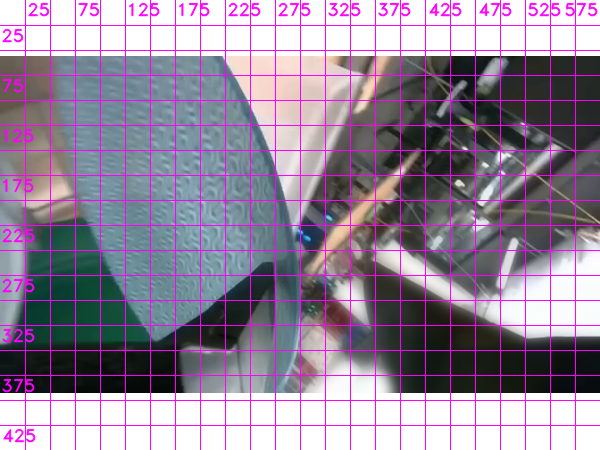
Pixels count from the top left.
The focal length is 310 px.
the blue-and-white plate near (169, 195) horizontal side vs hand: Left
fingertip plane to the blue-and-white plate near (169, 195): 26 mm
